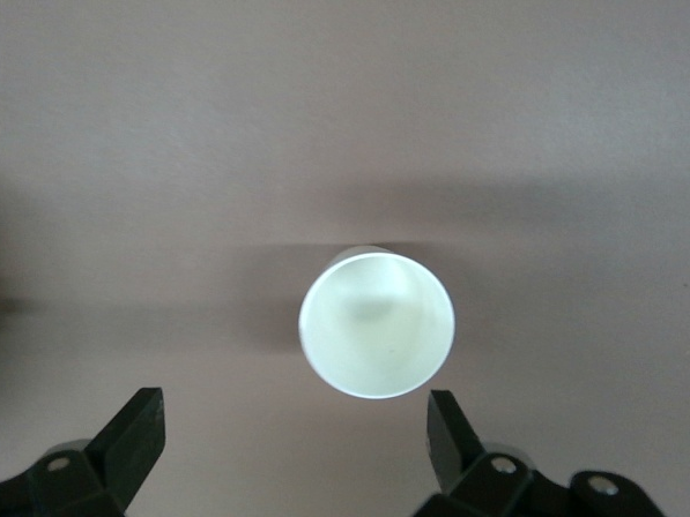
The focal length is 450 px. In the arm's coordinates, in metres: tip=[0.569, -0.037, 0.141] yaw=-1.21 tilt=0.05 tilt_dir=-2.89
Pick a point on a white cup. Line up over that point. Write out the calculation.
White cup: pixel (378, 312)
Going straight down, the gripper lands at: (303, 352)
Offset right in the image ≈ 0.046 m
Offset up in the image ≈ -0.005 m, ignoring height (the point only appears above the landing spot because of the viewpoint)
Image right, in the arm's axes = (cos(yaw), sin(yaw)) = (cos(-1.21), sin(-1.21)) = (0.353, -0.936)
Image up, in the arm's axes = (-sin(yaw), cos(yaw)) = (0.936, 0.353)
Move = offset right · image right + offset up · image up = 0.046 · (0.353, -0.936) + (-0.005) · (0.936, 0.353) = (0.012, -0.045) m
Goal = tip + move = (0.569, -0.037) + (0.012, -0.045) = (0.581, -0.082) m
Length of the move = √(0.012² + (-0.045)²) = 0.047 m
Already lined up (within 0.02 m)? 0.047 ≥ 0.02, so no
